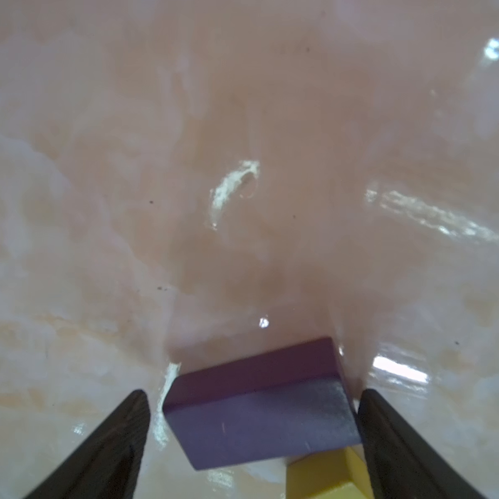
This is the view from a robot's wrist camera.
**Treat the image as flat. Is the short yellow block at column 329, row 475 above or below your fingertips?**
Below

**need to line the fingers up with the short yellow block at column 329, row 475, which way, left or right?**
Right

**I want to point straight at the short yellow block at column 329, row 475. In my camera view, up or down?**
Down

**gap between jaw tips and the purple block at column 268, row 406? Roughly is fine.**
~1 cm

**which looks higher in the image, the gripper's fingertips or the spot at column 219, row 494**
The gripper's fingertips

